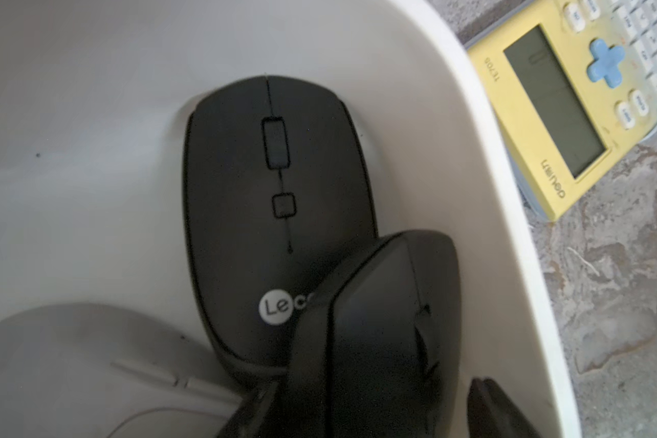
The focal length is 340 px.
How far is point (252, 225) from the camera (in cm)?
9.9
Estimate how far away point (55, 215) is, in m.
0.108
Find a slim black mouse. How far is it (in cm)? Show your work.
Pixel: (276, 187)
Edges: (187, 241), (373, 212)
Apparent size = sqrt((373 - 187)^2 + (241 - 212)^2) = 188 px
Real size: about 5.4 cm
Distance from the camera = focal length * real size / apparent size = 340 * 5.4 / 188 = 9.8 cm
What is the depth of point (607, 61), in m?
0.148
